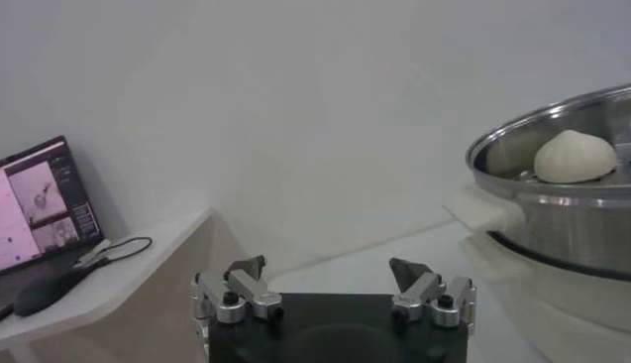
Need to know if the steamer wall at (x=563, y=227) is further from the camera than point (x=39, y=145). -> no
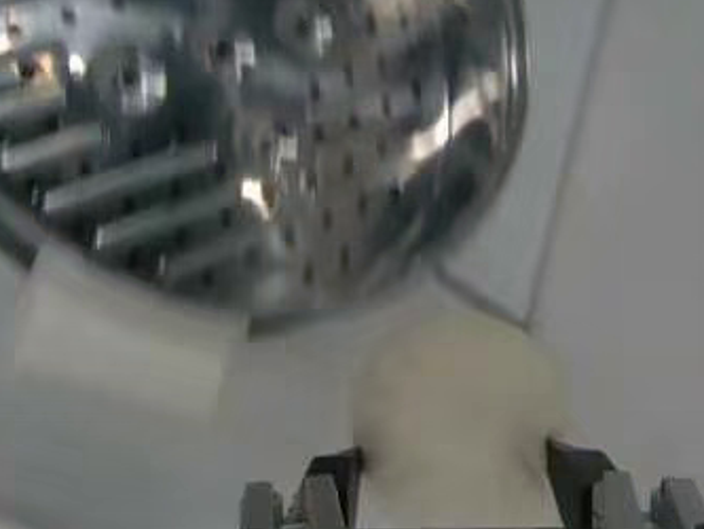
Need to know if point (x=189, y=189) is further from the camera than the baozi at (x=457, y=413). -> yes
